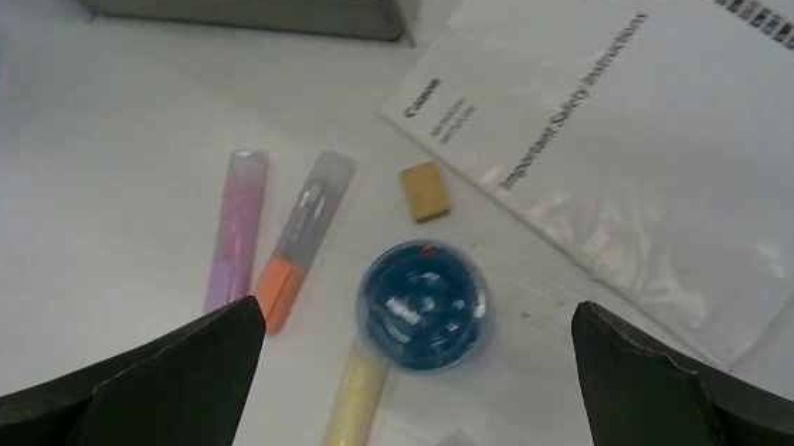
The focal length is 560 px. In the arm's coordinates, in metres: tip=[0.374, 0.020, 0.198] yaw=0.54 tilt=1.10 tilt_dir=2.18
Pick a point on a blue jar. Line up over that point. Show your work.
Blue jar: at (426, 317)
Spot straight below the gripper: (460, 337)
Error right in the picture ≈ -0.016 m
Error up in the picture ≈ 0.010 m
Picture right, in the arm's axes = (cos(yaw), sin(yaw)) = (cos(0.54), sin(0.54)) = (0.858, 0.514)
Picture up, in the arm's axes = (-sin(yaw), cos(yaw)) = (-0.514, 0.858)
Move = error right × picture right + error up × picture up = -0.016 × (0.858, 0.514) + 0.010 × (-0.514, 0.858) = (-0.019, 0.000) m
New position = tip + move = (0.374, 0.020) + (-0.019, 0.000) = (0.355, 0.020) m
Length of the move = √((-0.019)² + 0.000²) = 0.019 m
Lined up to begin with (within 0.02 m)? 0.019 < 0.02, so yes
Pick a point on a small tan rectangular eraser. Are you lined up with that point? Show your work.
Small tan rectangular eraser: at (426, 187)
Spot straight below the gripper: (460, 337)
Error right in the picture ≈ -0.027 m
Error up in the picture ≈ 0.093 m
Picture right, in the arm's axes = (cos(yaw), sin(yaw)) = (cos(0.54), sin(0.54)) = (0.858, 0.514)
Picture up, in the arm's axes = (-sin(yaw), cos(yaw)) = (-0.514, 0.858)
Move = error right × picture right + error up × picture up = -0.027 × (0.858, 0.514) + 0.093 × (-0.514, 0.858) = (-0.071, 0.066) m
New position = tip + move = (0.374, 0.020) + (-0.071, 0.066) = (0.303, 0.086) m
Length of the move = √((-0.071)² + 0.066²) = 0.097 m
Lined up (within 0.02 m)? 0.097 ≥ 0.02, so no
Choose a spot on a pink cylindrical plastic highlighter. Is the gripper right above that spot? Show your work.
Pink cylindrical plastic highlighter: at (248, 166)
Spot straight below the gripper: (460, 337)
Error right in the picture ≈ -0.143 m
Error up in the picture ≈ 0.113 m
Picture right, in the arm's axes = (cos(yaw), sin(yaw)) = (cos(0.54), sin(0.54)) = (0.858, 0.514)
Picture up, in the arm's axes = (-sin(yaw), cos(yaw)) = (-0.514, 0.858)
Move = error right × picture right + error up × picture up = -0.143 × (0.858, 0.514) + 0.113 × (-0.514, 0.858) = (-0.181, 0.023) m
New position = tip + move = (0.374, 0.020) + (-0.181, 0.023) = (0.193, 0.043) m
Length of the move = √((-0.181)² + 0.023²) = 0.182 m
Lined up (within 0.02 m)? 0.182 ≥ 0.02, so no
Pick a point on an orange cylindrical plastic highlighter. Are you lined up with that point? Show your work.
Orange cylindrical plastic highlighter: at (280, 282)
Spot straight below the gripper: (460, 337)
Error right in the picture ≈ -0.115 m
Error up in the picture ≈ 0.036 m
Picture right, in the arm's axes = (cos(yaw), sin(yaw)) = (cos(0.54), sin(0.54)) = (0.858, 0.514)
Picture up, in the arm's axes = (-sin(yaw), cos(yaw)) = (-0.514, 0.858)
Move = error right × picture right + error up × picture up = -0.115 × (0.858, 0.514) + 0.036 × (-0.514, 0.858) = (-0.117, -0.028) m
New position = tip + move = (0.374, 0.020) + (-0.117, -0.028) = (0.257, -0.008) m
Length of the move = √((-0.117)² + (-0.028)²) = 0.120 m
Lined up (within 0.02 m)? 0.120 ≥ 0.02, so no
